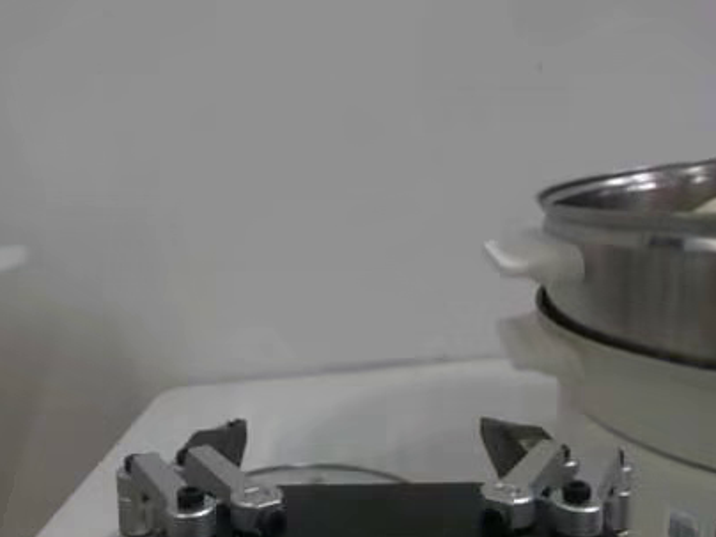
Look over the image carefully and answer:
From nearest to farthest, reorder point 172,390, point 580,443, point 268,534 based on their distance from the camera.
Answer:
point 268,534 → point 580,443 → point 172,390

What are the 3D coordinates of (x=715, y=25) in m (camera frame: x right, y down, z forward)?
(0.367, -0.249, 0.619)

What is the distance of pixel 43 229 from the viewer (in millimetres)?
700

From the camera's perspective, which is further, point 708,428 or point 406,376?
point 406,376

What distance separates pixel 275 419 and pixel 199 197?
273 mm

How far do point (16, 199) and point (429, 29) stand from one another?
1.718 feet

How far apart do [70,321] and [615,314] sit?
2.145ft

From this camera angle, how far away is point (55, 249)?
705 millimetres

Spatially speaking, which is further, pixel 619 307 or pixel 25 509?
pixel 25 509

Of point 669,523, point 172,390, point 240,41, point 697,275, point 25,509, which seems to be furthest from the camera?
point 25,509

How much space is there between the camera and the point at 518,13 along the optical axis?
62.5 cm

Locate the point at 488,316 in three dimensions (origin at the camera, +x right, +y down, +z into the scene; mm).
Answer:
(155, 58, 702)

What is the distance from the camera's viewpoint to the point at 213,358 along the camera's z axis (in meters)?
0.728

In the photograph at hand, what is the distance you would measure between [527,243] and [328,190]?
351 mm

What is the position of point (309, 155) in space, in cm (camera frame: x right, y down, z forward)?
(-5.6, -12.8, 66.8)

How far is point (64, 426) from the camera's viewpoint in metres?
0.759

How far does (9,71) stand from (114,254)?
23.7 cm

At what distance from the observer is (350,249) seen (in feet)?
2.265

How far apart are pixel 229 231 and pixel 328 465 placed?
1.034 feet

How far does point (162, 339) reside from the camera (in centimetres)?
72.6

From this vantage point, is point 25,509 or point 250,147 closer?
point 250,147

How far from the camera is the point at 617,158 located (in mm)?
654

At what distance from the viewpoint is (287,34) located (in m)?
0.640
